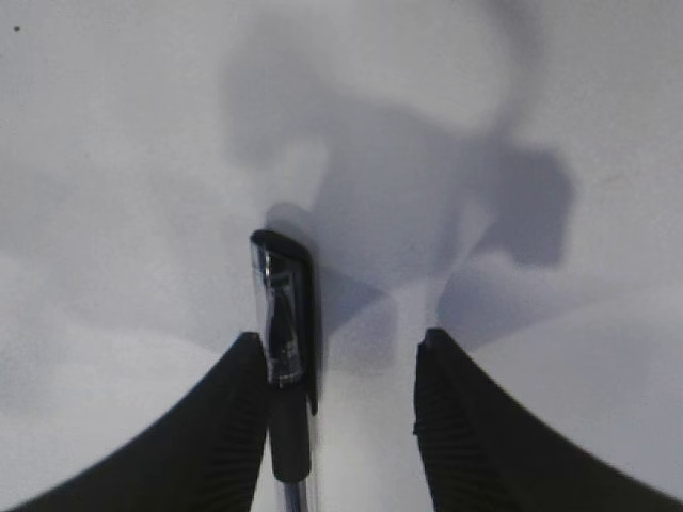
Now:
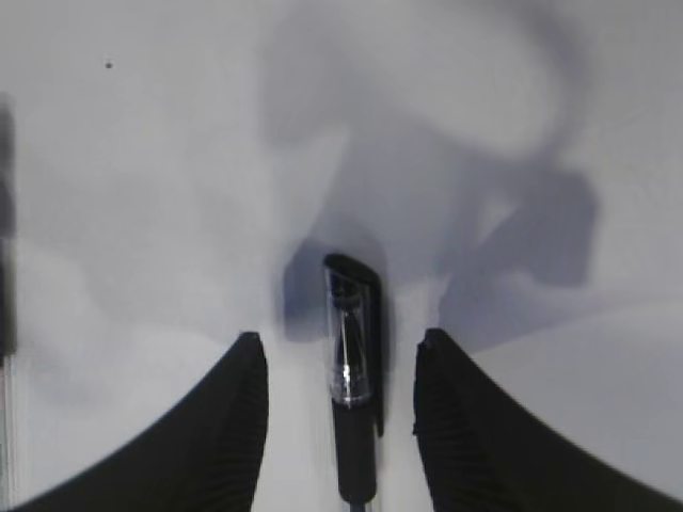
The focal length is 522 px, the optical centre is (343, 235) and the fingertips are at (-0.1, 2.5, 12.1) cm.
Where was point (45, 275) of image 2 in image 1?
out of view
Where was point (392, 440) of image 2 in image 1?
[326, 417]
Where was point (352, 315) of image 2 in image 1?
[282, 292]
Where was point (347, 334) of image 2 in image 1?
[277, 312]
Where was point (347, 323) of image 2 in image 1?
[277, 301]
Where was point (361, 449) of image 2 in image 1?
[294, 428]
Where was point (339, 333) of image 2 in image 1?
[270, 312]
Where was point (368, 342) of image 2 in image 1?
[299, 319]
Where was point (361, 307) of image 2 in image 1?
[291, 284]
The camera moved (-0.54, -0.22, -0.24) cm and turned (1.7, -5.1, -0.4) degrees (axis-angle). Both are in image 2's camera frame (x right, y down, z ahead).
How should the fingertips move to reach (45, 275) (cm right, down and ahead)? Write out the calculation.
Match in image 1: out of view, so can't triangulate
Depth ≈ 13.6 cm
Right of the camera = (x - centre x) × depth / focal length = (45 - 343) × 13.6 / 522 = -7.8 cm
Down from the camera = (y - centre y) × depth / focal length = (275 - 235) × 13.6 / 522 = 1.0 cm
From the fingertips = (right, down, depth) - fingertips = (-7.8, 1.0, 13.6) - (-0.1, 2.5, 12.1) = (-7.7, -1.5, 1.5) cm
Between the fingers? no
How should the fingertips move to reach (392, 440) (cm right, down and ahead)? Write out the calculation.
Match in image 1: (326, 417)
Lens distortion: small
Corrected for the turn = (326, 417) rotated by (-1.7, 5.1, 0.4) degrees = (371, 435)
Shift in x = 371 - 392 = -21 px
Pixels from centre = 371 - 343 = 28 px
Depth = (focal length × move right - pixels from centre × move ahead) / shift = (522 × (-0.54) - 28 × (-0.24)) / (-21) = (-281.88 - (-6.72)) / (-21) = -275.16 / (-21) = 13.1 cm
Right of the camera = (x - centre x) × depth / focal length = (392 - 343) × 13.1 / 522 = 1.2 cm
Down from the camera = (y - centre y) × depth / focal length = (440 - 235) × 13.1 / 522 = 5.1 cm
From the fingertips = (right, down, depth) - fingertips = (1.2, 5.1, 13.1) - (-0.1, 2.5, 12.1) = (1.3, 2.6, 1.0) cm
Between the fingers? no
